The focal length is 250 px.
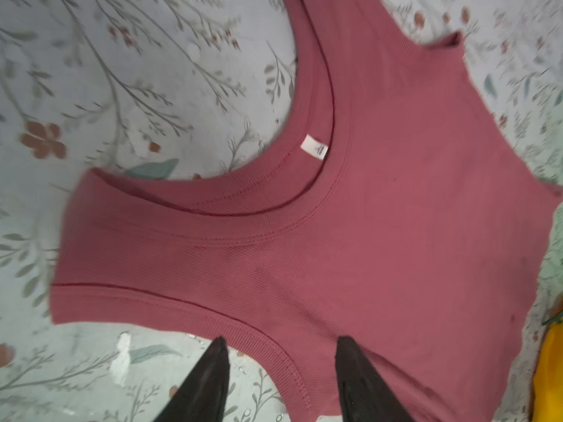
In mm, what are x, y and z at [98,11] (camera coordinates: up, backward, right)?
(98, -132, -96)

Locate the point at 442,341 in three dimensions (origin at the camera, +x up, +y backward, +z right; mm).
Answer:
(-127, -248, 167)

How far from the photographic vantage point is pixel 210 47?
6.00 inches

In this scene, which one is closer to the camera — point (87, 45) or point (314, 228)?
point (87, 45)

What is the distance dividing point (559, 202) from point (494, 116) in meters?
0.185

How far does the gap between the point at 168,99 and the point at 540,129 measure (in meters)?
0.426

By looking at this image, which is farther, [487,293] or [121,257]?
[487,293]

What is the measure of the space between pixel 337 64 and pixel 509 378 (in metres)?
0.432

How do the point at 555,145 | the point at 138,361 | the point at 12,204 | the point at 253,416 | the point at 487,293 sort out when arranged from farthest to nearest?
1. the point at 555,145
2. the point at 487,293
3. the point at 253,416
4. the point at 138,361
5. the point at 12,204

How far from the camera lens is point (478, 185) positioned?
0.254 metres

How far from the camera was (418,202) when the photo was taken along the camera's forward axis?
22.3 cm

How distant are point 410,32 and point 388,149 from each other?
0.326 ft

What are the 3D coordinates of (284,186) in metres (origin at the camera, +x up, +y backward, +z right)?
(0.016, -0.175, 0.002)

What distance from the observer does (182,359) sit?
0.516 ft

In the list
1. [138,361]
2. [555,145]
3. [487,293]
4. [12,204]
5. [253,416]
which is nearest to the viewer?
[12,204]

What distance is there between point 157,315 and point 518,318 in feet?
1.381

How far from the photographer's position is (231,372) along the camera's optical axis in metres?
0.169

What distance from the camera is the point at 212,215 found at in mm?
158

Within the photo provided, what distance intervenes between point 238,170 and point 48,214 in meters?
0.100

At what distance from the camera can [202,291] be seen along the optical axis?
15.9 centimetres

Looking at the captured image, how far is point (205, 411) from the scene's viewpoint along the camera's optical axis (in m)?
0.069

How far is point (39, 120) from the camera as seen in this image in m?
0.126

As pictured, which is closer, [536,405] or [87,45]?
[87,45]
